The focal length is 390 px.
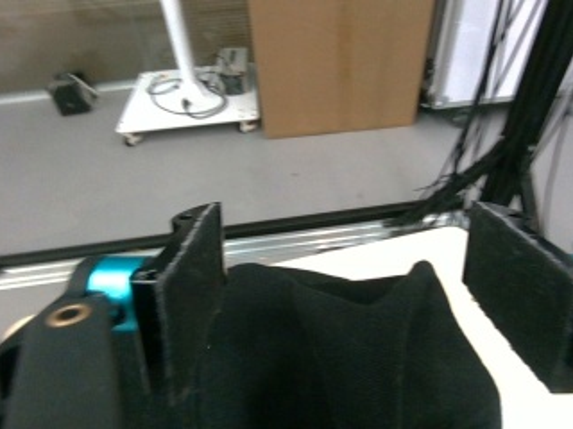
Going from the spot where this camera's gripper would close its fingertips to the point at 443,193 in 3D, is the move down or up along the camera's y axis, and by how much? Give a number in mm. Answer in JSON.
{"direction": "up", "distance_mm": 74}

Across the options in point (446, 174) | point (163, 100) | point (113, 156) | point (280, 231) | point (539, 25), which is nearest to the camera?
point (539, 25)

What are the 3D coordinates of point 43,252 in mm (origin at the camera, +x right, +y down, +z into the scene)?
(-848, 135, 1397)

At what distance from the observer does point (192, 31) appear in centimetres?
220.6

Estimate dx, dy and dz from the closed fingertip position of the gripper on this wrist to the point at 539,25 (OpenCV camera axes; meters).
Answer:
(0.632, -0.488, 0.841)

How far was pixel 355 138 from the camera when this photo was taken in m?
1.830

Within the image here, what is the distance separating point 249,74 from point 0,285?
4.813ft

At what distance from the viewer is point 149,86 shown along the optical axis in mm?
2201

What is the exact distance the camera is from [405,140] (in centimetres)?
179.7

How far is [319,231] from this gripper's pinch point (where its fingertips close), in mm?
1273

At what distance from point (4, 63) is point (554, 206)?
2874 millimetres

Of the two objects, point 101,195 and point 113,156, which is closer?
point 101,195

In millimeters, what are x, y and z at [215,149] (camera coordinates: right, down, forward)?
(-327, -306, 1837)

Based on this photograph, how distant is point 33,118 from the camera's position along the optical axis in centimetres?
218.4

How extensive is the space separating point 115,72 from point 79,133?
55.5 centimetres

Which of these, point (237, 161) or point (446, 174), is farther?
point (237, 161)

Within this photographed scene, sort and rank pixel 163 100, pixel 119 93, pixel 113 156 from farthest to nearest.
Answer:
pixel 119 93, pixel 163 100, pixel 113 156

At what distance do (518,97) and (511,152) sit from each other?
0.545ft

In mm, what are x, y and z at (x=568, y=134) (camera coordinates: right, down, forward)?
(1358, -384, 1796)

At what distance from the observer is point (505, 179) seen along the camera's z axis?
1.193 metres

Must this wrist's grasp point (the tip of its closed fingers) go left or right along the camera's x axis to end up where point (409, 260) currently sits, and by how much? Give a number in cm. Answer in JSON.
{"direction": "right", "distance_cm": 14.6}

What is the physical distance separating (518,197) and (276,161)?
3.161ft

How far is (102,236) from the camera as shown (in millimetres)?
1467

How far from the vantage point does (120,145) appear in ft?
6.294

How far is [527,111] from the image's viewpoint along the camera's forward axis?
1.065 meters

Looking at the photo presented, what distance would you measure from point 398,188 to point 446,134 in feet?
1.590

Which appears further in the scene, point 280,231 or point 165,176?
point 165,176
